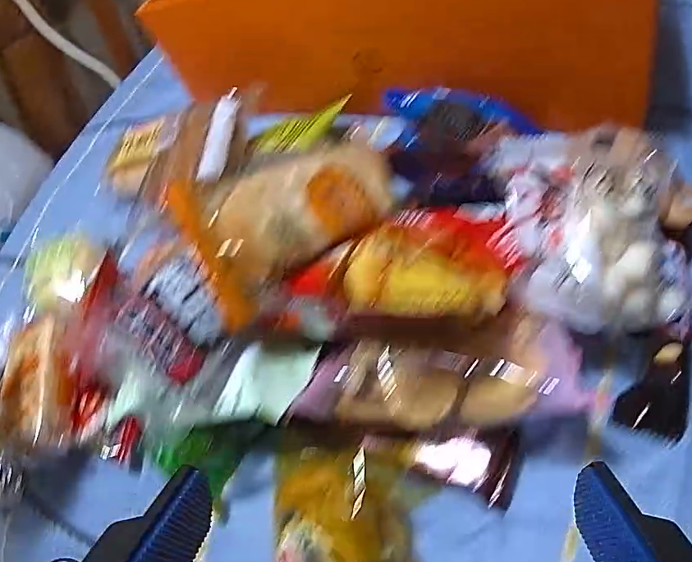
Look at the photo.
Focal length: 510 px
### I need to know: is point 396,205 over 10 centimeters from the camera?
A: No
B: Yes
B: Yes

### I need to know: is point 30,481 over 12 centimeters from the camera?
A: No
B: Yes
B: Yes

### I need to know: is point 240,43 over 22 centimeters from the camera?
A: No
B: Yes
B: Yes

### I need to know: is point 465,411 over 32 centimeters from the camera?
A: Yes
B: No
B: No

### I need to know: is point 428,182 over 50 centimeters from the camera?
A: Yes
B: No
B: No

### I need to know: is point 291,260 over 30 centimeters from the camera?
A: No
B: Yes
A: No

